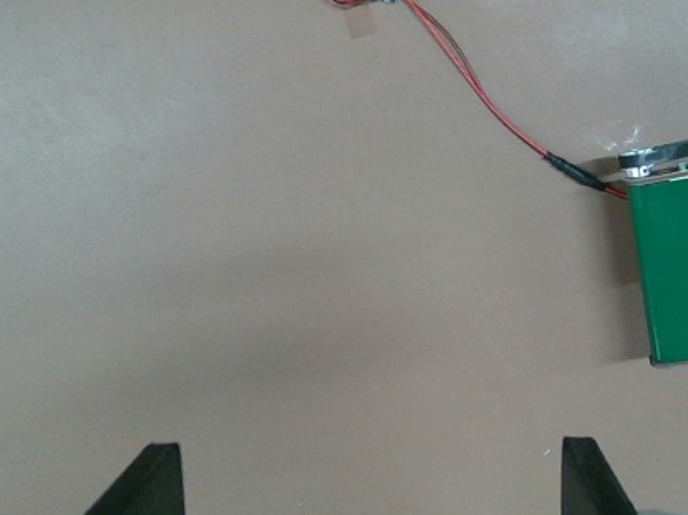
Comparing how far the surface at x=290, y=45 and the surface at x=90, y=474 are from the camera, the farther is the surface at x=90, y=474.
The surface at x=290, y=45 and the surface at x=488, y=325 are 30.9 cm apart.
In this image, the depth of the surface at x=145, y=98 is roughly 59.5 cm.
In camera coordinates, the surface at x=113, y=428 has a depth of 67.6 cm.
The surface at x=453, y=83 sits 54.7 cm from the camera.
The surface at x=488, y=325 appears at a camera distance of 59.1 cm.
